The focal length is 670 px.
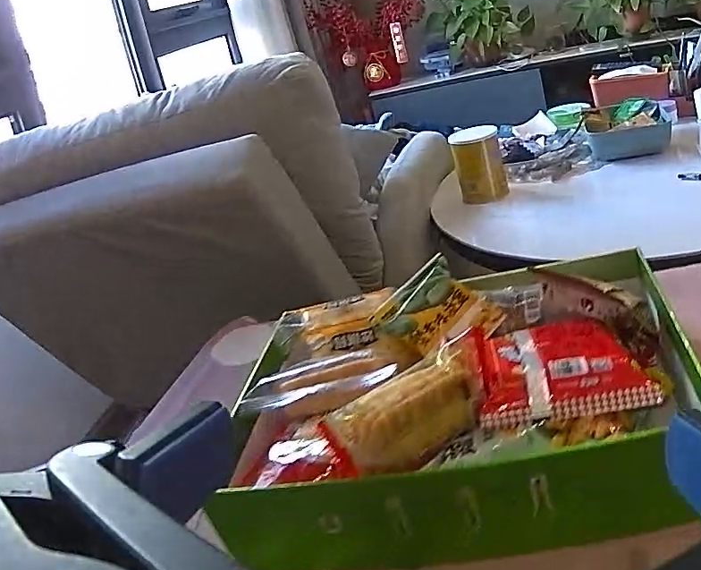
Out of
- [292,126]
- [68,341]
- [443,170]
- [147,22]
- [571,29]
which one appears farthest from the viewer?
[571,29]

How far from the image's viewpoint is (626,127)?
1.072 metres

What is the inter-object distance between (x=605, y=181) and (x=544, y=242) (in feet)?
0.754

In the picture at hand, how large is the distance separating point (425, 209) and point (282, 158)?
0.405 metres

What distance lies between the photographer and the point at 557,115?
1313 mm

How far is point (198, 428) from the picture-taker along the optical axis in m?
0.111

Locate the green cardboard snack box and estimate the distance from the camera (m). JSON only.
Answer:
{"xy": [443, 522], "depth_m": 0.317}

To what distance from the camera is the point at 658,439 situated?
0.273m

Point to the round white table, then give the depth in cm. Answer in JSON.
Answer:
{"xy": [640, 204], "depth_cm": 91.4}

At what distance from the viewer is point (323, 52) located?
8.411ft

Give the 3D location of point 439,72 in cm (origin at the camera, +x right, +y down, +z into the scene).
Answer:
(33.7, -83.2, 250.5)

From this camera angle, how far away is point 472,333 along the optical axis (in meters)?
0.350

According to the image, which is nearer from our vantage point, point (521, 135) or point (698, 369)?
point (698, 369)

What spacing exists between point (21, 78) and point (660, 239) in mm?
1454

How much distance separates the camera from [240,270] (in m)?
0.774

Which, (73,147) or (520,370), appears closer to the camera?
(520,370)

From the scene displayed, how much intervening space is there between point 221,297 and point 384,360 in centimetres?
46.1

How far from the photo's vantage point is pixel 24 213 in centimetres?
78.8

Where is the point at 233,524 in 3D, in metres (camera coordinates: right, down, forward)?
(-0.067, 0.131, 0.346)
